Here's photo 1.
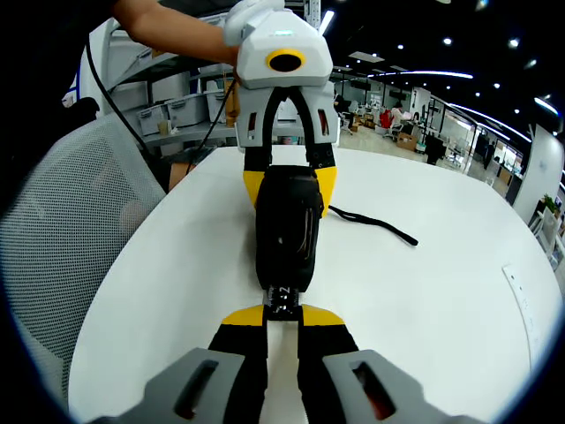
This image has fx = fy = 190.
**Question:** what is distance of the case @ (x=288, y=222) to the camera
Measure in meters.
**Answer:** approx. 0.117 metres

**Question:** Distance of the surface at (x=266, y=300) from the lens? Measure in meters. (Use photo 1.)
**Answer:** approx. 0.140 metres

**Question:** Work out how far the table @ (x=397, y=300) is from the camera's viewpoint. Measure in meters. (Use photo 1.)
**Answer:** approx. 0.135 metres

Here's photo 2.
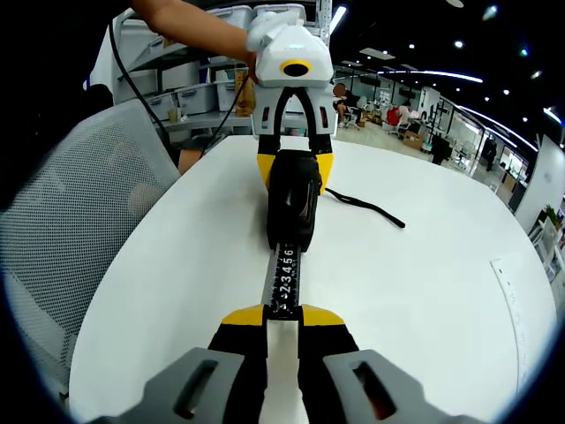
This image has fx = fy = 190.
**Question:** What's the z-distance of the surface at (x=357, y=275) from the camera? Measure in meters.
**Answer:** approx. 0.168 metres

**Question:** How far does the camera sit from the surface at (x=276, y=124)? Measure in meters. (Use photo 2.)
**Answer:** approx. 0.186 metres

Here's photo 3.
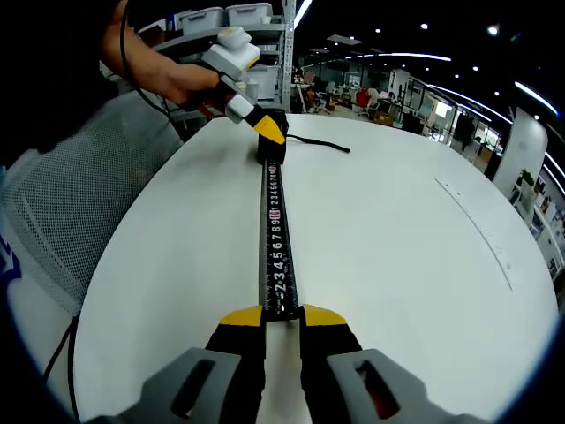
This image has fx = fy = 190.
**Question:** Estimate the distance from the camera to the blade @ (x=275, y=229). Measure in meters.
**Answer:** approx. 0.170 metres

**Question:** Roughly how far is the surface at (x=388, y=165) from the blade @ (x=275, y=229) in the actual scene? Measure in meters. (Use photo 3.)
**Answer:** approx. 0.287 metres

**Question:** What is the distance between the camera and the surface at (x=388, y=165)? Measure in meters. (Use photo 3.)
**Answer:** approx. 0.324 metres

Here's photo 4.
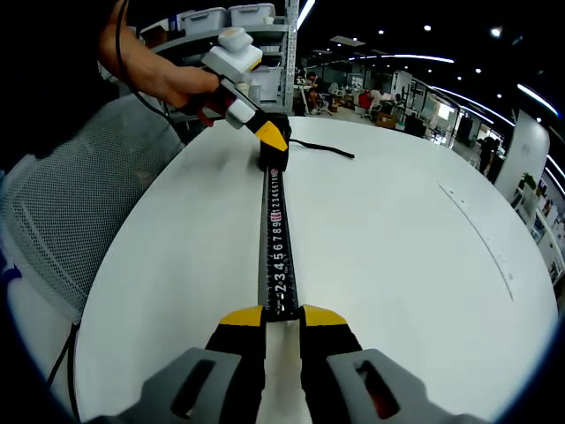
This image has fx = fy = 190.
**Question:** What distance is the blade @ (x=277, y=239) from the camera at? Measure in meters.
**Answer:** approx. 0.166 metres

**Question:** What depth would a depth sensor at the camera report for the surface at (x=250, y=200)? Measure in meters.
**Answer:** approx. 0.228 metres

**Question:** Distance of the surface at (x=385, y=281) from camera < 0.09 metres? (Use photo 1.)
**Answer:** nope

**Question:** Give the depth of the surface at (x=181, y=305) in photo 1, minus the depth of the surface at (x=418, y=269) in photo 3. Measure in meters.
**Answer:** -0.022 metres

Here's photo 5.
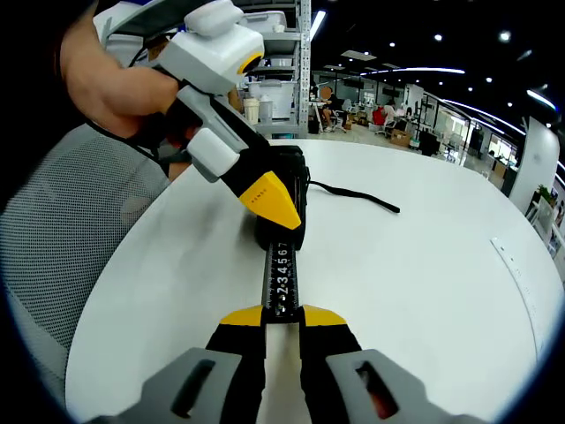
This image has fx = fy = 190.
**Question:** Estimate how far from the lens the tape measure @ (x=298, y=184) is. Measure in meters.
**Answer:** approx. 0.154 metres

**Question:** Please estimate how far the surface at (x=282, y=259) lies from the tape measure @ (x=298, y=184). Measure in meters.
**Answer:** approx. 0.064 metres

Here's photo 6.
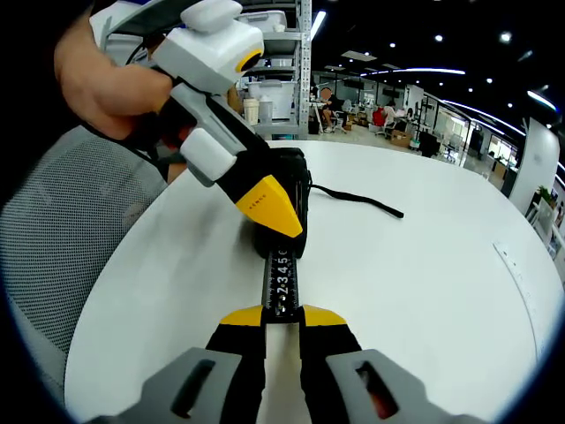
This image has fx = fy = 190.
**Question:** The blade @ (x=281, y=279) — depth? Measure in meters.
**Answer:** approx. 0.132 metres

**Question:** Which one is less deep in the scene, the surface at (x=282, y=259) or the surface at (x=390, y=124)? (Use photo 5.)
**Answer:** the surface at (x=282, y=259)

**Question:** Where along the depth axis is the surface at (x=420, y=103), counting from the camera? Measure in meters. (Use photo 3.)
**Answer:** approx. 3.491 metres

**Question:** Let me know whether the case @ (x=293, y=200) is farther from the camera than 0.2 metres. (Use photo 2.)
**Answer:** nope

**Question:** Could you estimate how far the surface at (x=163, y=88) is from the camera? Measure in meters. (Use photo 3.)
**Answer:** approx. 0.167 metres

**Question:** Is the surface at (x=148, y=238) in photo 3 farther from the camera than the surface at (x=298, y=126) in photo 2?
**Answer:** nope

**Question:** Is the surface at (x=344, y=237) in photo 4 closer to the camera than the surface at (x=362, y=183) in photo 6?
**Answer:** yep

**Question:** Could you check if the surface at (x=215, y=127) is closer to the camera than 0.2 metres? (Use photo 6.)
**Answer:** yep

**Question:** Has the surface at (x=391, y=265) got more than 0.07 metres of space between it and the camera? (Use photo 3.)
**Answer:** yep

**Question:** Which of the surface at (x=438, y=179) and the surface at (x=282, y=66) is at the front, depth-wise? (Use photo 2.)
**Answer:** the surface at (x=282, y=66)

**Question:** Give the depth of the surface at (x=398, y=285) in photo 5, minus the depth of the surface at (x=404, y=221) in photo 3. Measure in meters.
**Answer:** -0.067 metres

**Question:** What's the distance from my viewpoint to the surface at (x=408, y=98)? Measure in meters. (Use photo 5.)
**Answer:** approx. 3.897 metres

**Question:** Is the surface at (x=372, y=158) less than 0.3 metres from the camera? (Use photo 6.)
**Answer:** nope

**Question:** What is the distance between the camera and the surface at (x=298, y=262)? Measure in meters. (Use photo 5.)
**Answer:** approx. 0.164 metres

